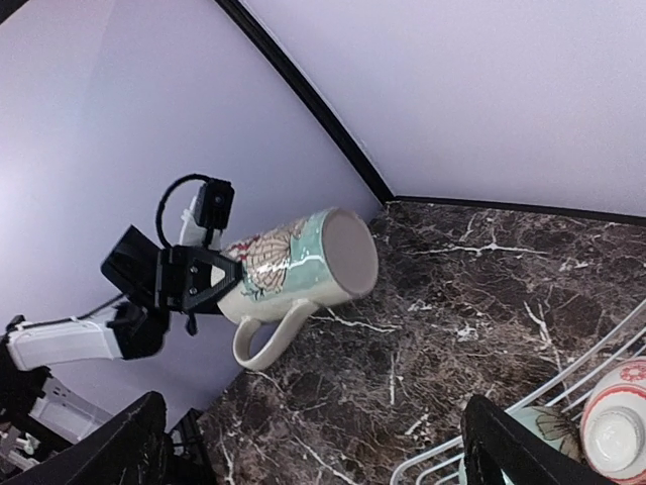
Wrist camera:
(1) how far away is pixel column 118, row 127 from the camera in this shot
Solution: approximately 58.7 cm
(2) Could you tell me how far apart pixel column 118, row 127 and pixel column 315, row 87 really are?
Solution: approximately 43.8 cm
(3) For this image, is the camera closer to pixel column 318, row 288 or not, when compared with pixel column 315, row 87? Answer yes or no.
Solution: yes
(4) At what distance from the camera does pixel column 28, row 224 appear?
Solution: approximately 52.3 cm
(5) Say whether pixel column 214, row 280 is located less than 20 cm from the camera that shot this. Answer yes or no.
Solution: no
